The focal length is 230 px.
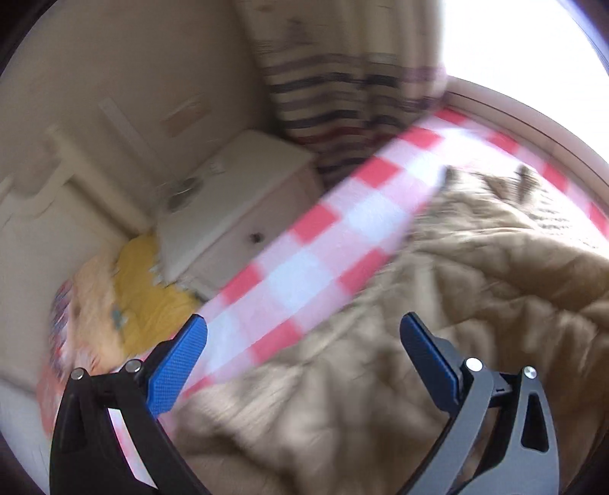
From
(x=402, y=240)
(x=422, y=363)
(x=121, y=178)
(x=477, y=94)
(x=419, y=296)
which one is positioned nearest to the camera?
(x=422, y=363)

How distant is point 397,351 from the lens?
0.16m

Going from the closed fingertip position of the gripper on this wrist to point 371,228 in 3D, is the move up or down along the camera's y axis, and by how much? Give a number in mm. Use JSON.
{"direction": "up", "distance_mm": 59}

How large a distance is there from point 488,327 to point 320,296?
0.16 metres

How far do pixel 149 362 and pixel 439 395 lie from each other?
10.6 cm

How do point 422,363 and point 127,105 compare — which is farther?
point 127,105

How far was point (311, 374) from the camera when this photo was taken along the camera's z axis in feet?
0.57

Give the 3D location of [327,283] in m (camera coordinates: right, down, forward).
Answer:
(0.022, 0.031, 0.226)

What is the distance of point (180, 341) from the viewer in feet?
0.27

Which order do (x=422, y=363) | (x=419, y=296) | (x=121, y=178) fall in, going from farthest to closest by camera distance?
(x=121, y=178) → (x=419, y=296) → (x=422, y=363)

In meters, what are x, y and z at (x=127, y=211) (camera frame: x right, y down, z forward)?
(-0.626, -0.140, 0.653)

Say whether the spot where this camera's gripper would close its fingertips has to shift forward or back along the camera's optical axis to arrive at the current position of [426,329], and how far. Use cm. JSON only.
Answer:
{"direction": "back", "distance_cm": 4.5}

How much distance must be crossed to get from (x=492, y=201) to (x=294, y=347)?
24.7cm

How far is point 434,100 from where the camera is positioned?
31.3cm

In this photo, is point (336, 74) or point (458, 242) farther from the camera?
point (336, 74)

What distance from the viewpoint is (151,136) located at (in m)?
0.60

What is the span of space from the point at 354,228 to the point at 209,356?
210 mm

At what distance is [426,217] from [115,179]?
887mm

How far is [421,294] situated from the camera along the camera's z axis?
0.18m

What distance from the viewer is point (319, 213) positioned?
0.28 metres

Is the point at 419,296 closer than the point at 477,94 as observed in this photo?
Yes

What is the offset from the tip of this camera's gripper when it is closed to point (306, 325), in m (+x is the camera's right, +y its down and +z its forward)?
(0.002, 0.033, 0.079)

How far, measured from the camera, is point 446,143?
0.904 feet

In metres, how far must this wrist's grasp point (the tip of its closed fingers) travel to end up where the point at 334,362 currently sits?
0.08

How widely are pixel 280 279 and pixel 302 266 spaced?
0.087ft

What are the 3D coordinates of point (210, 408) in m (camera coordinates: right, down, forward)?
(-0.085, 0.142, 0.165)

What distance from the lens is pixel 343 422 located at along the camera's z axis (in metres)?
0.15
